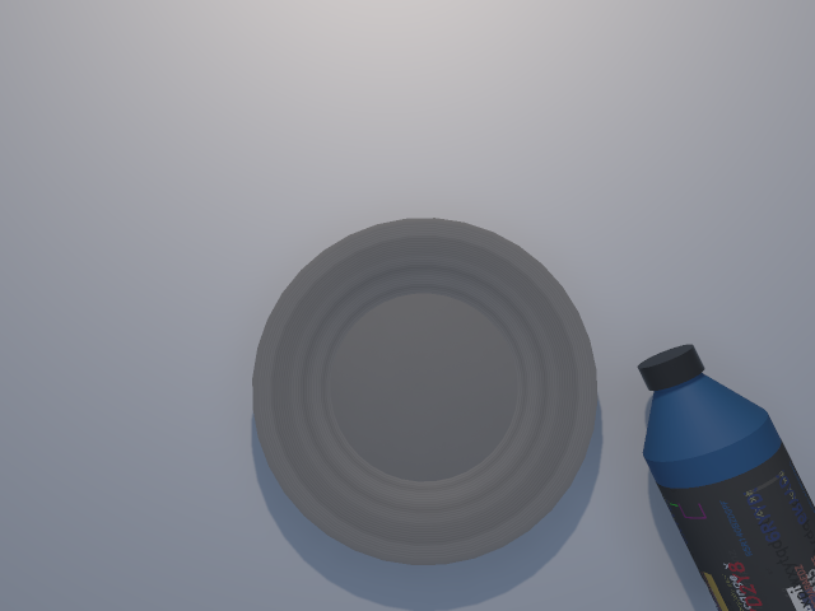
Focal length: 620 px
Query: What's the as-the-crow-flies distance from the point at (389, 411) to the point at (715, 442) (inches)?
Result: ~6.6 inches
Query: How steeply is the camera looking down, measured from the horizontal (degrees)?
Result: ~86 deg
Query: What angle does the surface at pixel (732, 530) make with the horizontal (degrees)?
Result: ~33 deg
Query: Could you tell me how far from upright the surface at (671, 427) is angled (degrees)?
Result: ~31 deg
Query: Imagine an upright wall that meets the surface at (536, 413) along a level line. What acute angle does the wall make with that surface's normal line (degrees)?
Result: ~23 deg
